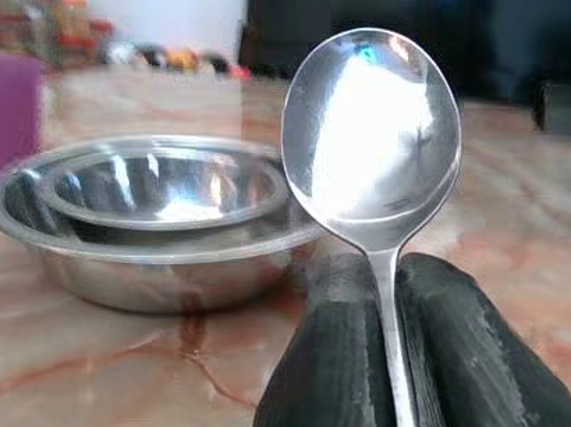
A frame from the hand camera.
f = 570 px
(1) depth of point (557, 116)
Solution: Approx. 31.5 inches.
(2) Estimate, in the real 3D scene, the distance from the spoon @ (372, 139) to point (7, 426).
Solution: Approx. 6.4 inches.
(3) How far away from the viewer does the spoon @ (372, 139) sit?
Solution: Approx. 4.8 inches.
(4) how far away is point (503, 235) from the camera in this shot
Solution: Approx. 15.6 inches.
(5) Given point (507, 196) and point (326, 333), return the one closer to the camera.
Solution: Point (326, 333).
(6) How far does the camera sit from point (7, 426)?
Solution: Approx. 7.8 inches.
